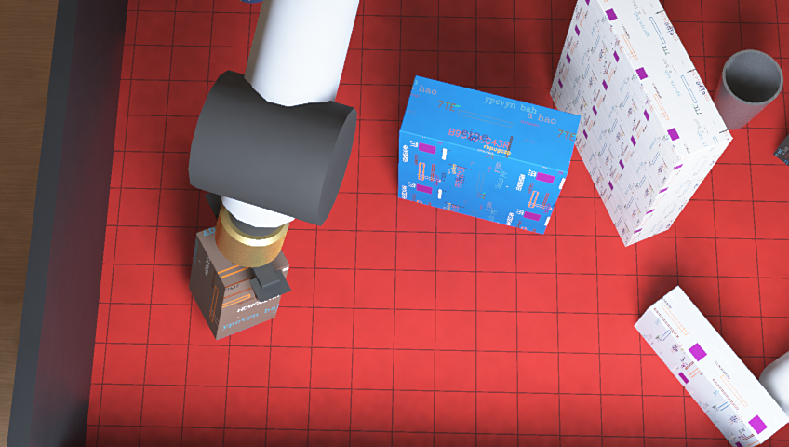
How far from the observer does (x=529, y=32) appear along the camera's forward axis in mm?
1480

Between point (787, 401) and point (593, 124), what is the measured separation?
0.355 metres

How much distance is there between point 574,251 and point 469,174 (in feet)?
0.613

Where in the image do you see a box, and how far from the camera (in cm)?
[710,371], 126.8 cm

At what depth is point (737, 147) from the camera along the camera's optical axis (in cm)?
143.5

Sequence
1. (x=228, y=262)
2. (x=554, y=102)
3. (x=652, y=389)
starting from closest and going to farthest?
(x=228, y=262) → (x=652, y=389) → (x=554, y=102)

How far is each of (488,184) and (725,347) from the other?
296 mm

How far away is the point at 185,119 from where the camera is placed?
1.444 m

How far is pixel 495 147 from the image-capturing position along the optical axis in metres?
1.217

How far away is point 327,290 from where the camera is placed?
1381mm

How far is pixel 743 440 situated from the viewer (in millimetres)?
1287

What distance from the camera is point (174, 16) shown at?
4.872 feet

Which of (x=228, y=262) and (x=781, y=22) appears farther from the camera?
(x=781, y=22)

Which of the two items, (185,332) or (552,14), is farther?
(552,14)

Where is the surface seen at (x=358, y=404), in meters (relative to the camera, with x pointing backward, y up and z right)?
(-1.342, -0.197, -0.039)

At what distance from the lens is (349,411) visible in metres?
1.339

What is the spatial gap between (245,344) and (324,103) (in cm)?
38.5

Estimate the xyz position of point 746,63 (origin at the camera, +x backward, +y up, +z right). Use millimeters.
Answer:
(-1390, 180, 397)
